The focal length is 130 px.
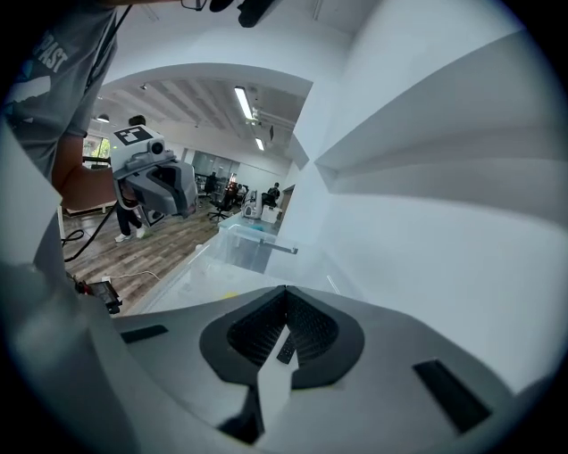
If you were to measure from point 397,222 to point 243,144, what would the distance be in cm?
578.6

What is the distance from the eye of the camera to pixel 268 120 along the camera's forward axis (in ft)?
8.17

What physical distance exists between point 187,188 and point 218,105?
5038 millimetres

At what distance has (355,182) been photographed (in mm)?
509

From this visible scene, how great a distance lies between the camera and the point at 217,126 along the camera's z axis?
13.925 feet

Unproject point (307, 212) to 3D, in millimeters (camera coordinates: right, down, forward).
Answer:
(142, -86, 794)

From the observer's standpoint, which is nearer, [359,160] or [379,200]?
[379,200]

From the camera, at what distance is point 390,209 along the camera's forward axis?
0.995 ft

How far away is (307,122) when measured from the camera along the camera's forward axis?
2.198ft

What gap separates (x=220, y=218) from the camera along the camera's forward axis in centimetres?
380.5

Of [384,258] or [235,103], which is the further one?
[235,103]

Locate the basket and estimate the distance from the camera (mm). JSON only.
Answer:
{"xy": [241, 247], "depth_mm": 550}

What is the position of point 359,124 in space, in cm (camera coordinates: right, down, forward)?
(19.5, -26.6, 26.8)

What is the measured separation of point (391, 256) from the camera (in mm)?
269

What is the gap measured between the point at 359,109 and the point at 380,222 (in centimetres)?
33.9

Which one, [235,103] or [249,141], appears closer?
[235,103]

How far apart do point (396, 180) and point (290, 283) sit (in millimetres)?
627

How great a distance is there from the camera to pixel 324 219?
2.456ft
